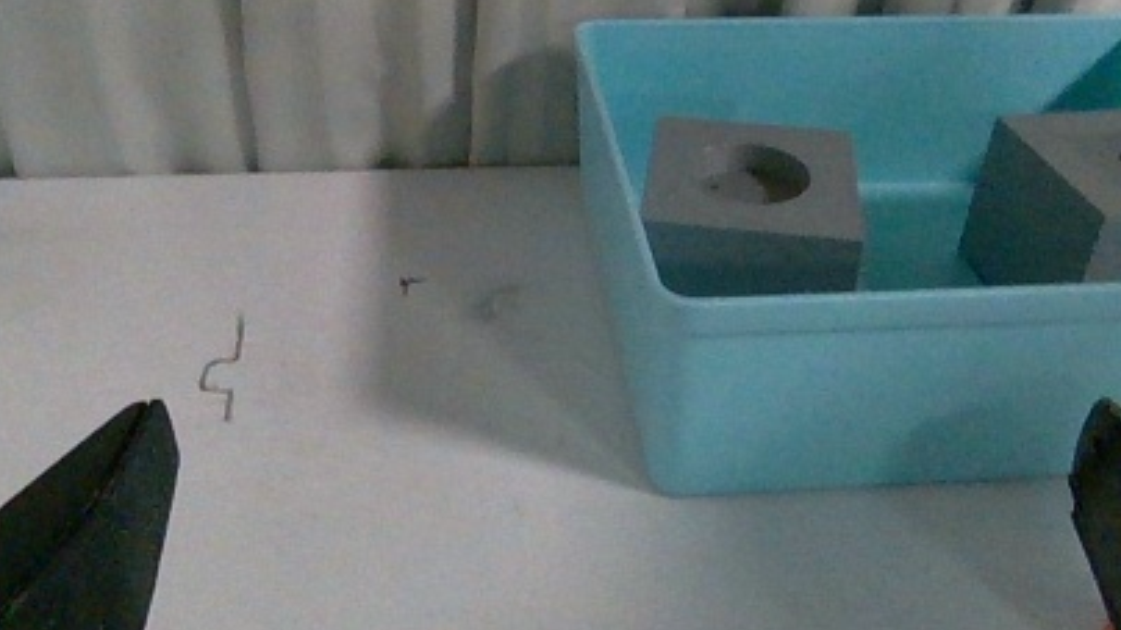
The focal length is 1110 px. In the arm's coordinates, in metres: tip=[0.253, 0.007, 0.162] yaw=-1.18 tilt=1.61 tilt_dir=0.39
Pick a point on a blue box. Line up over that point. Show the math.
Blue box: at (919, 378)
Where the gripper would land: below the picture
Gap right in the picture: about 0.147 m
Gap up in the picture: about 0.233 m
Picture right, in the arm's axes = (cos(yaw), sin(yaw)) = (cos(-1.18), sin(-1.18)) = (0.381, -0.925)
Picture up, in the arm's axes = (-sin(yaw), cos(yaw)) = (0.925, 0.381)
Move = gap right * picture right + gap up * picture up = 0.147 * (0.381, -0.925) + 0.233 * (0.925, 0.381) = (0.272, -0.047) m
Target = tip + move = (0.253, 0.007) + (0.272, -0.047) = (0.525, -0.040) m
Distance to move = sqrt(0.272^2 + (-0.047)^2) = 0.276 m
Lined up to begin with (within 0.02 m)? 0.276 >= 0.02, so no
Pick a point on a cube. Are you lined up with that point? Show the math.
Cube: at (1116, 192)
Where the gripper would land: below the picture
Gap right in the picture: about 0.259 m
Gap up in the picture: about 0.329 m
Picture right, in the arm's axes = (cos(yaw), sin(yaw)) = (cos(-1.18), sin(-1.18)) = (0.381, -0.925)
Picture up, in the arm's axes = (-sin(yaw), cos(yaw)) = (0.925, 0.381)
Move = gap right * picture right + gap up * picture up = 0.259 * (0.381, -0.925) + 0.329 * (0.925, 0.381) = (0.403, -0.114) m
Target = tip + move = (0.253, 0.007) + (0.403, -0.114) = (0.656, -0.107) m
Distance to move = sqrt(0.403^2 + (-0.114)^2) = 0.419 m
Lined up (within 0.02 m)? 0.419 >= 0.02, so no
